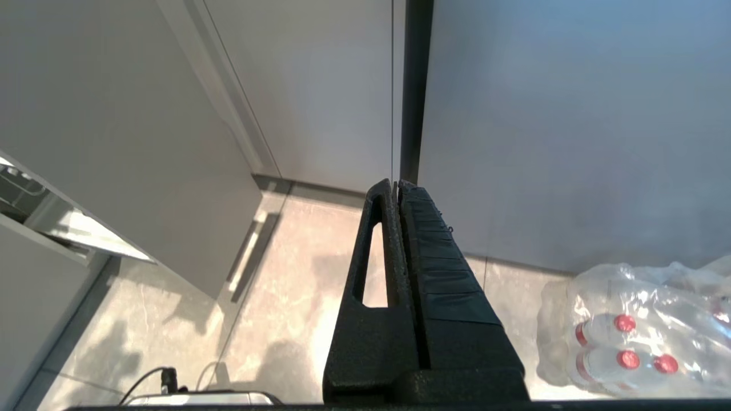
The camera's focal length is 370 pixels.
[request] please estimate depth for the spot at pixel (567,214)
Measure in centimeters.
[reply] I'd say 67.1 centimeters.
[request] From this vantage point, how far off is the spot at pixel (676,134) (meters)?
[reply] Roughly 0.473 meters.
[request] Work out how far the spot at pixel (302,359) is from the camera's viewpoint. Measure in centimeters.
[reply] It's about 84.7 centimeters away.
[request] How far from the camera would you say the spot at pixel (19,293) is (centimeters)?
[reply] Maybe 74.4 centimeters.
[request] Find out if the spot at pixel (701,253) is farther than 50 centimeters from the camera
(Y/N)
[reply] Y
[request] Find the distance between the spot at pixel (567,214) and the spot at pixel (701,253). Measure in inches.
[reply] ~10.4 inches
